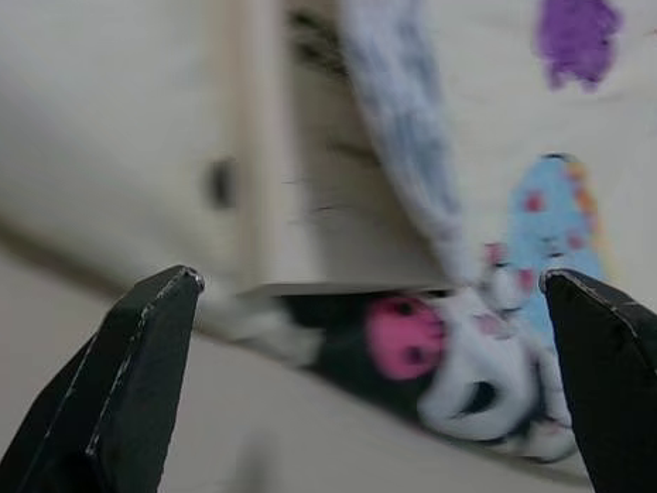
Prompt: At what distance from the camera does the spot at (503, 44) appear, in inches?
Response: 14.5 inches, roughly.

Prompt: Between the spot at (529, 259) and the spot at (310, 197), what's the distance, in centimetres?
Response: It comes to 16.8 centimetres.

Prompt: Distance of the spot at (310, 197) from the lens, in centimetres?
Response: It's about 21.1 centimetres away.

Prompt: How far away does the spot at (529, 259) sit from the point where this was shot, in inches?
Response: 12.8 inches.

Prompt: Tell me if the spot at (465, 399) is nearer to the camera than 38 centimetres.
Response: yes

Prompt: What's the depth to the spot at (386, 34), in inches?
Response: Estimated at 8.9 inches.

